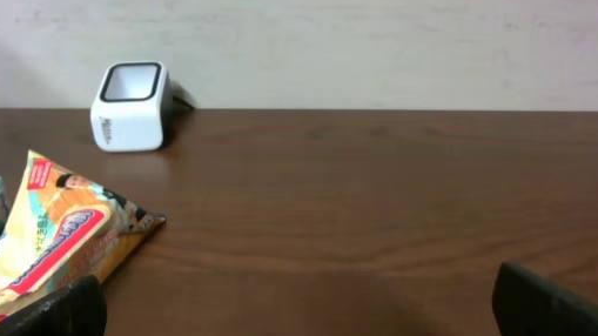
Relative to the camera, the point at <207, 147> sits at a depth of 51 cm.
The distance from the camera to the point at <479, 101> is 60 cm.
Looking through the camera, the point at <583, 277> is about 32 cm away.
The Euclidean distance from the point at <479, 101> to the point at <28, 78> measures 72 cm.
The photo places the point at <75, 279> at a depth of 27 cm.
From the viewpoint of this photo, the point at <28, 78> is 60 cm away.
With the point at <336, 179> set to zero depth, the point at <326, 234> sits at -8 cm.
